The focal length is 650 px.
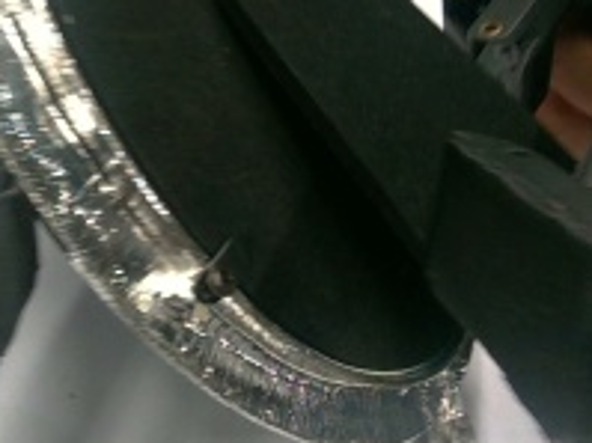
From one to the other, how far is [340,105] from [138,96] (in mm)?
41

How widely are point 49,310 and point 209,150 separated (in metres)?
0.06

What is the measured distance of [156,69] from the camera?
84 mm

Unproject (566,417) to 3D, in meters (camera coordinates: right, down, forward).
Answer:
(0.032, 0.023, 0.084)

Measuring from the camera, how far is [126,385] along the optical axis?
12.9cm

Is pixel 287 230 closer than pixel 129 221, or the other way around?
pixel 129 221

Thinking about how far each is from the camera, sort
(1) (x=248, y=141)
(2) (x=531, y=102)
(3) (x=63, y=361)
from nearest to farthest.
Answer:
(1) (x=248, y=141)
(3) (x=63, y=361)
(2) (x=531, y=102)

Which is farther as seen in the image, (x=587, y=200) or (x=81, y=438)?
(x=81, y=438)

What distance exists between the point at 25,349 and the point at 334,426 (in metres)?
0.06

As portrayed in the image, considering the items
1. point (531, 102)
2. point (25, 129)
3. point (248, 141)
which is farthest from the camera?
point (531, 102)

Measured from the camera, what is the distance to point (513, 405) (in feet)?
0.61

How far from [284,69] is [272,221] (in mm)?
26

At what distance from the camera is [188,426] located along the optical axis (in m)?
0.13

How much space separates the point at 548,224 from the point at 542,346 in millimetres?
15

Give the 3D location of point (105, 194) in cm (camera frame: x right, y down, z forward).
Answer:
(-2.2, -0.3, 7.4)

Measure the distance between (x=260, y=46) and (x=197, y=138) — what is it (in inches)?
0.96

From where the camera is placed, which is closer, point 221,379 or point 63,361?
point 221,379

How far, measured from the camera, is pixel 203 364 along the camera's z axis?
0.08 meters

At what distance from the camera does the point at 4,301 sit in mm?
79

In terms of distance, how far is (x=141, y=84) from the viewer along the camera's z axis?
0.08m

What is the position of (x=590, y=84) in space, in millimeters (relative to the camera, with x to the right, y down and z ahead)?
(81, -39, 194)

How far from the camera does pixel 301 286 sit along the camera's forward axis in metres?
0.10

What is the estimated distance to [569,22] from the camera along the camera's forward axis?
19.7cm
